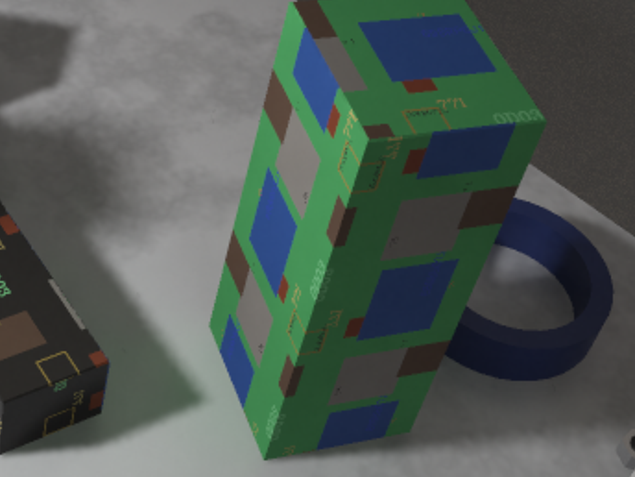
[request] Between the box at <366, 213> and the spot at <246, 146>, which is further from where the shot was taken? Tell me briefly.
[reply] Looks like the spot at <246, 146>.
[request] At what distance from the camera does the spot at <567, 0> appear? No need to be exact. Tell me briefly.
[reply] Roughly 86 inches from the viewpoint.
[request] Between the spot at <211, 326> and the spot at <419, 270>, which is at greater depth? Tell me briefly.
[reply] That would be the spot at <211, 326>.
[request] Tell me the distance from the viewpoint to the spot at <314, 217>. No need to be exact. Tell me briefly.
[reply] I'd estimate 21 inches.
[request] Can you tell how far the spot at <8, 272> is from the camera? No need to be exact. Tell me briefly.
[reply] Close to 24 inches.
